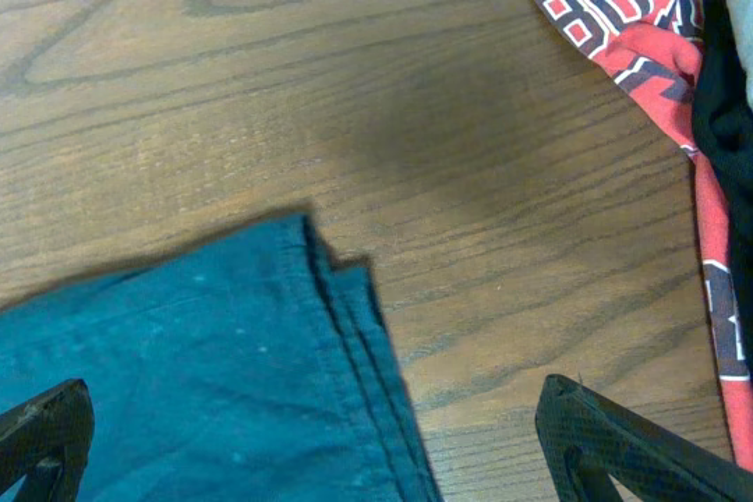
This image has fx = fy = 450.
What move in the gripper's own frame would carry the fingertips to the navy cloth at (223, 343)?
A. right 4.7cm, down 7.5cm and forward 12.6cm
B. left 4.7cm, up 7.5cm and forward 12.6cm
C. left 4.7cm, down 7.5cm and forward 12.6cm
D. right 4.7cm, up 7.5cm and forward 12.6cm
C.
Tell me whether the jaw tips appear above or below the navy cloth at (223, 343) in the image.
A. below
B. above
A.
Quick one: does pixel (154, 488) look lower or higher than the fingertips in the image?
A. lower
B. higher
A.
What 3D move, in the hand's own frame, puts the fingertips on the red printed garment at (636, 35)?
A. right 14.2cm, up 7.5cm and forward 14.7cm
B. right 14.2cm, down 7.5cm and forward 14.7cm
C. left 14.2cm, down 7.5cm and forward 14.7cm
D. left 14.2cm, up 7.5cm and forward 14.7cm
A.
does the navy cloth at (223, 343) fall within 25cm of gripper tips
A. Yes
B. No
A.
